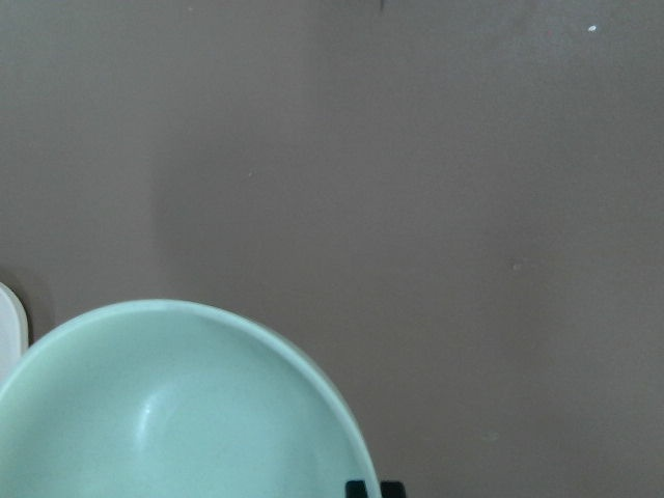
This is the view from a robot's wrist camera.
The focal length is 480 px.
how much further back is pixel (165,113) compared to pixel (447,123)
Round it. Roughly 5 centimetres farther from the camera.
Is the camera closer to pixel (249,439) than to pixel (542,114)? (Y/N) Y
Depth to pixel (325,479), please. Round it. It's about 19 centimetres away.
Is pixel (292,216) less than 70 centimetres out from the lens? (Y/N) Y
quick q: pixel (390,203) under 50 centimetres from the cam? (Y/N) Y
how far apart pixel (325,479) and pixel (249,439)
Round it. Straight line: 3 centimetres.
